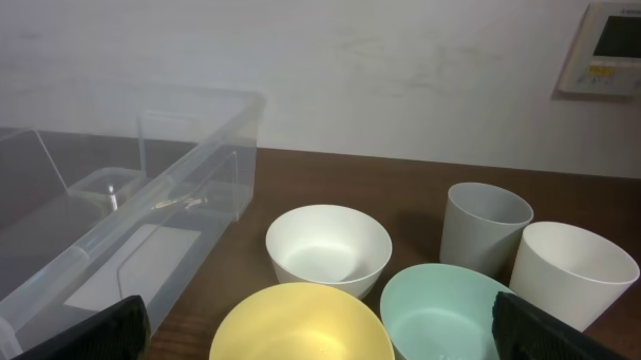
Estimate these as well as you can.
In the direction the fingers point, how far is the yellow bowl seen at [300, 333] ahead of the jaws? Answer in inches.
The gripper's remaining advance to be level with the yellow bowl seen at [300, 333] is 5.2in.
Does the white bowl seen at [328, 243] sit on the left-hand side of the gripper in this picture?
No
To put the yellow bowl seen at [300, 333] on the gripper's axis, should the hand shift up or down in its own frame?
For pointing at the yellow bowl seen at [300, 333], the required vertical shift in the gripper's own frame is down.
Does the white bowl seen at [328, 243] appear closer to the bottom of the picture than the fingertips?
No.
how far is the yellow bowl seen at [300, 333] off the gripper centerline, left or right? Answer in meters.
The arm's lateral step to align the jaws with the yellow bowl seen at [300, 333] is 0.011m left.
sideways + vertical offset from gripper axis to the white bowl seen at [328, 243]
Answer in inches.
To center the white bowl seen at [328, 243] on the tool axis, the gripper moves 0.6in right and 5.6in down.
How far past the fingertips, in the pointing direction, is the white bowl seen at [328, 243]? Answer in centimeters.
Only counting the approach direction, the white bowl seen at [328, 243] is forward of the fingertip plane by 24.9cm.
